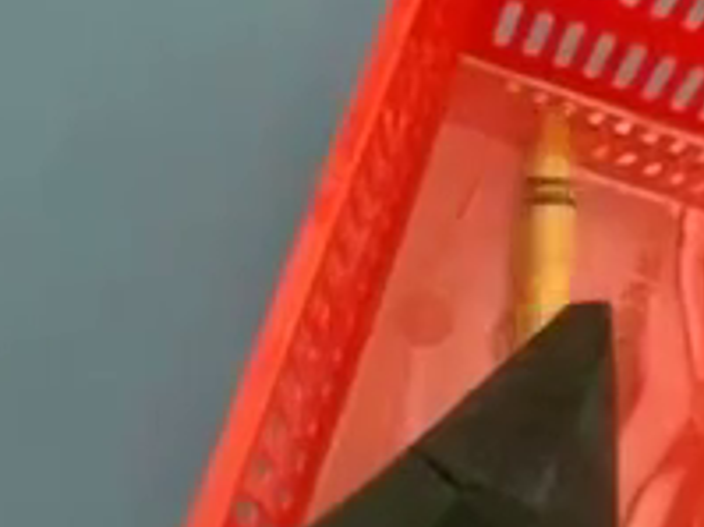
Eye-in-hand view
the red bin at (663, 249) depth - 24 cm
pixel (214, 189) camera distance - 24 cm
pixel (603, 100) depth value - 25 cm
